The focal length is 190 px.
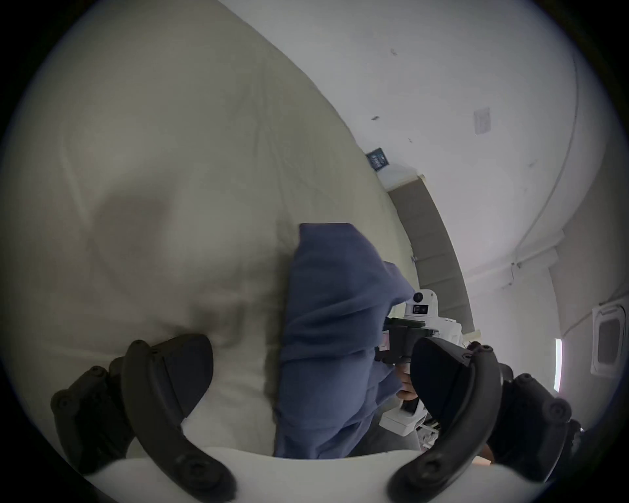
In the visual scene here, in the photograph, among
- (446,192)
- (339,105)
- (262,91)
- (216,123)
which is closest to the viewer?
(216,123)

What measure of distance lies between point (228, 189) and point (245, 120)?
0.101 metres

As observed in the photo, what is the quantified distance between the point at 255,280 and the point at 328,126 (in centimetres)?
50.8

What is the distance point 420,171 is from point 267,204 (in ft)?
4.986

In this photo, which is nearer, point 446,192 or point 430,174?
point 430,174

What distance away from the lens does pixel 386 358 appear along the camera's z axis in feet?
0.556

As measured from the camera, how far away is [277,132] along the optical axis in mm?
205

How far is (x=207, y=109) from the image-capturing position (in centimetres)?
11.6

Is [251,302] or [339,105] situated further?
[339,105]

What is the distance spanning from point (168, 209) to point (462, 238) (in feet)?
10.267

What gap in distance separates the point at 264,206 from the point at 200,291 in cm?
9.0

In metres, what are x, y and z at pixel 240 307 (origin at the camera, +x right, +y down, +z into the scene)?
(-0.047, 0.035, 0.108)

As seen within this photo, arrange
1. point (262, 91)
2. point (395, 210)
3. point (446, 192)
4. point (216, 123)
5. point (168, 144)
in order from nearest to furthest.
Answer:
1. point (168, 144)
2. point (216, 123)
3. point (262, 91)
4. point (395, 210)
5. point (446, 192)

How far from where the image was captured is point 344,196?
34.9 cm

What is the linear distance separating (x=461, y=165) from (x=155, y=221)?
5.977 ft

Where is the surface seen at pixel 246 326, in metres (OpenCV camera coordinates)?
(-0.043, 0.047, 0.107)

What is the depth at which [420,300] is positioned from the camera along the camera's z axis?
23.1 centimetres

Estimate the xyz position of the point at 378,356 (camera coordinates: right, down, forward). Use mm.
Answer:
(68, 112, 171)

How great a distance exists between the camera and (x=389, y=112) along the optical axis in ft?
2.762

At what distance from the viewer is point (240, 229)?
12.5 centimetres

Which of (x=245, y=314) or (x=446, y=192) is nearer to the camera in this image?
(x=245, y=314)

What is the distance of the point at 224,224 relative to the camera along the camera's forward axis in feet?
0.377

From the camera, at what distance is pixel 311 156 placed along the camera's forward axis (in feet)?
0.884
